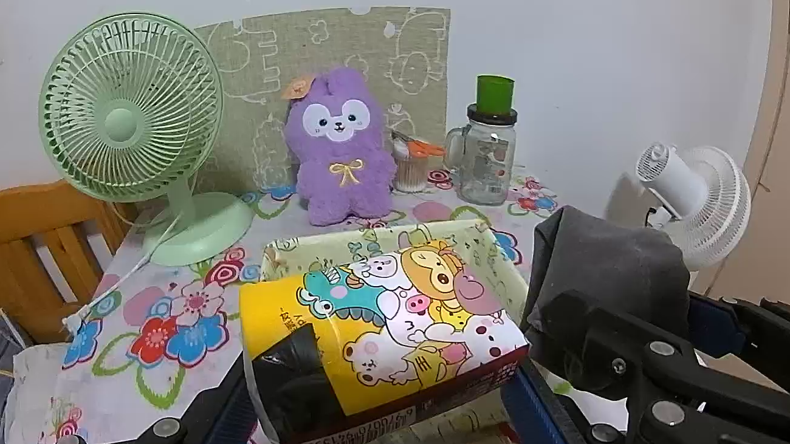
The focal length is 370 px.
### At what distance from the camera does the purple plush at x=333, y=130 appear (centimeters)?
It's 47.2 centimeters away.

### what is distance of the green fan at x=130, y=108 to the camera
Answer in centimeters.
Its depth is about 27.9 centimeters.

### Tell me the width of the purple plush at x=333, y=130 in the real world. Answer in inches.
Roughly 4.8 inches.

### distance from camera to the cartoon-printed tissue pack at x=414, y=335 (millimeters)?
Roughly 97 millimeters from the viewpoint.

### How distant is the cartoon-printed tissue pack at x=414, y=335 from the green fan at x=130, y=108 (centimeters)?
Approximately 35.0 centimeters.

